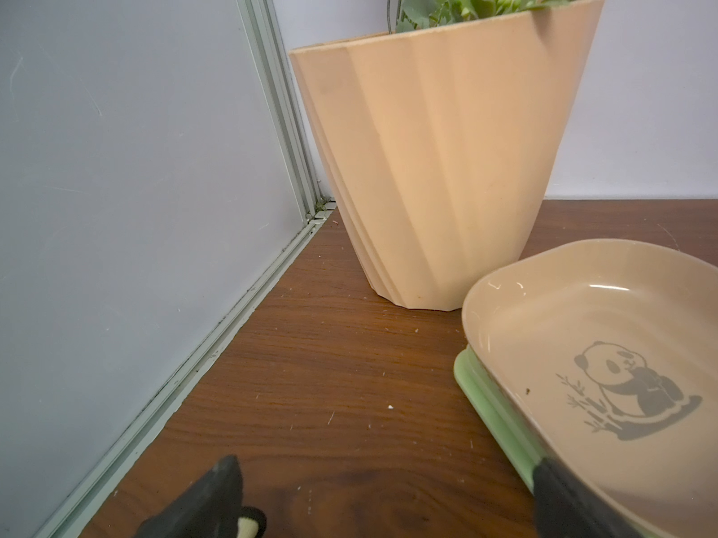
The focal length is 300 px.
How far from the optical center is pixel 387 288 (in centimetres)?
26.7

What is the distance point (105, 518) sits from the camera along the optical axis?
0.18 m

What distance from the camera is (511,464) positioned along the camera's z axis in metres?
0.15

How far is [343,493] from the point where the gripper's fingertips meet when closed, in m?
0.10

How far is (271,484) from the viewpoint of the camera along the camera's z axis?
0.577ft

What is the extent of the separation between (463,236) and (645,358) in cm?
12.4

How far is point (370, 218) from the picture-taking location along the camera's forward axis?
22.1 centimetres

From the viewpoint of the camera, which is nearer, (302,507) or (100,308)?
(302,507)

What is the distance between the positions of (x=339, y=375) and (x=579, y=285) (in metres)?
0.18

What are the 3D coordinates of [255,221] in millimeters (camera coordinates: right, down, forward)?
(-134, -56, 416)

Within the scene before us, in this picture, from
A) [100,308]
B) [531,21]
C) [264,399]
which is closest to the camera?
[531,21]

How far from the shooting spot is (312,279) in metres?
0.34

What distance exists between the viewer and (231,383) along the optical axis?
0.25m

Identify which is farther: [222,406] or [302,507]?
[222,406]

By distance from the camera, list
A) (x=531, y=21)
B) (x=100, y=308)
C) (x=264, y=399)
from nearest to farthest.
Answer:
(x=531, y=21), (x=264, y=399), (x=100, y=308)

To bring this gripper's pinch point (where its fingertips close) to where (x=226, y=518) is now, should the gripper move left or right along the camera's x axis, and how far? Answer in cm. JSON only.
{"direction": "left", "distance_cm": 4.5}

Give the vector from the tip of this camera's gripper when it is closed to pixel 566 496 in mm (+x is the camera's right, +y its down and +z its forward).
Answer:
(44, -4, -23)

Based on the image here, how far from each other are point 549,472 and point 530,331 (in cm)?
12.1

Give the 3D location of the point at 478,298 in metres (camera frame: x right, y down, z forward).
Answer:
(0.072, 0.017, 0.176)

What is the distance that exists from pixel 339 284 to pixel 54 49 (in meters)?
0.26

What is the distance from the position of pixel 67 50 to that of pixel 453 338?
34.7 centimetres

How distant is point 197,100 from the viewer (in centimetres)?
34.5

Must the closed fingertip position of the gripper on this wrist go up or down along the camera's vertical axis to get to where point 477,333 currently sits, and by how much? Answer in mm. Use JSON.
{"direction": "up", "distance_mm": 21}

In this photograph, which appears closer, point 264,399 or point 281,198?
point 264,399

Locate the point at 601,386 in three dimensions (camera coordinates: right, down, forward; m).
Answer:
(0.135, 0.061, 0.153)

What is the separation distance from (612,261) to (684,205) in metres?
0.28

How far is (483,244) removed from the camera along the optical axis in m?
0.21
